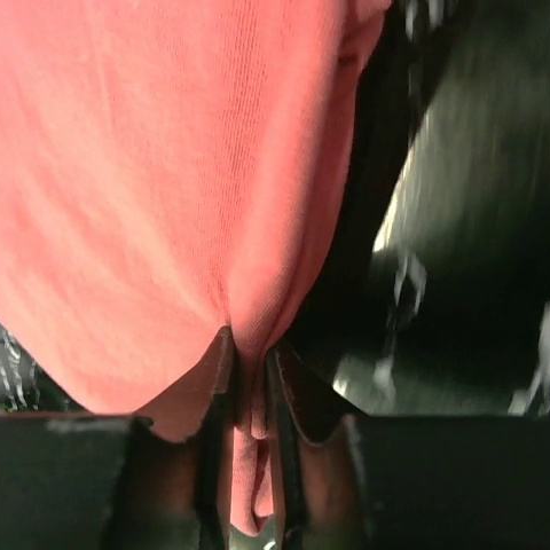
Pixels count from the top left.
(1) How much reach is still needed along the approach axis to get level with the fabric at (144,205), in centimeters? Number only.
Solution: 4.1
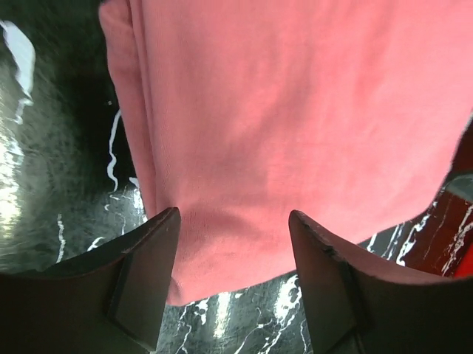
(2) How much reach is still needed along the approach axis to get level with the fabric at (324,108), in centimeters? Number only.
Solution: 7.0
